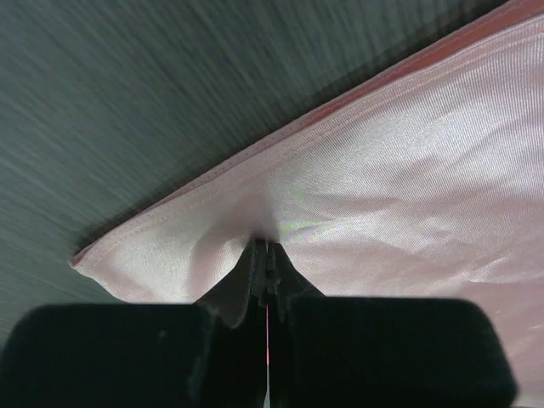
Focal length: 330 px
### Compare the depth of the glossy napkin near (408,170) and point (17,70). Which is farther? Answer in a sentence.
Between point (17,70) and the glossy napkin near (408,170), the one that lies farther from the camera is the glossy napkin near (408,170).

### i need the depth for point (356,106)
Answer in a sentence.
The camera depth at point (356,106) is 4.1 inches.

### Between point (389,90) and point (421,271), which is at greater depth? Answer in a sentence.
Of point (389,90) and point (421,271), the more remote from the camera is point (421,271).

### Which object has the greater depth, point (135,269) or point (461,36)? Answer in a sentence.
As for point (135,269) and point (461,36), the farther away is point (135,269).

